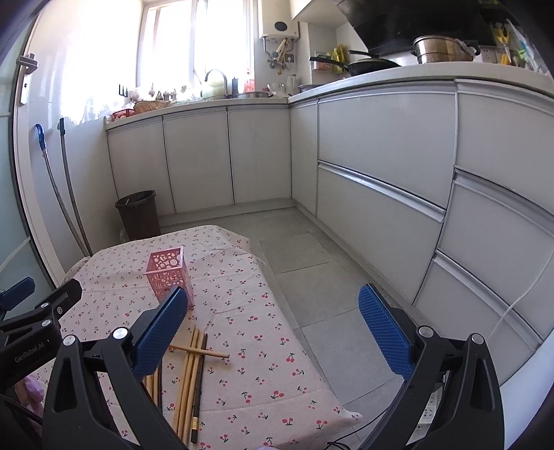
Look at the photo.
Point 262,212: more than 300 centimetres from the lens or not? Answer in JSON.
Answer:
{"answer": false}
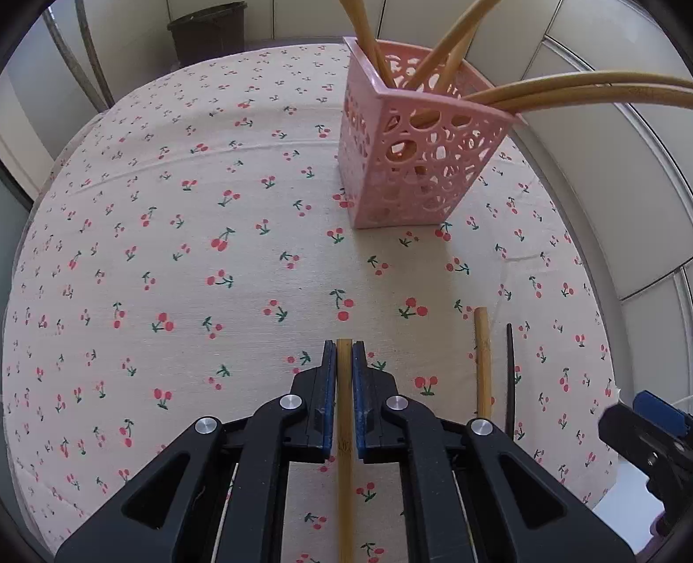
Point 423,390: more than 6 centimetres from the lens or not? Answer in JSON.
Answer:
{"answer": true}
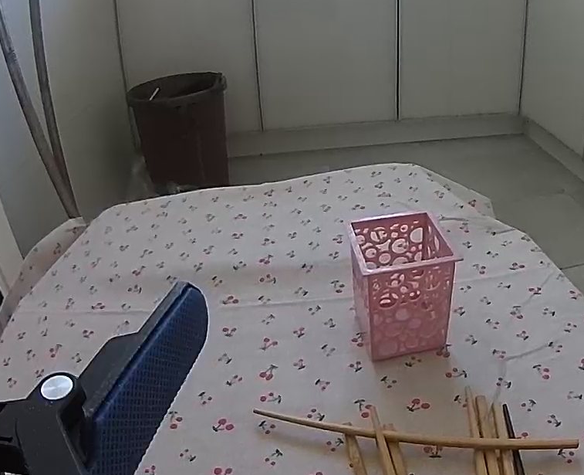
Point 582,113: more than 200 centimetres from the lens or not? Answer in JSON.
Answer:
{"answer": false}
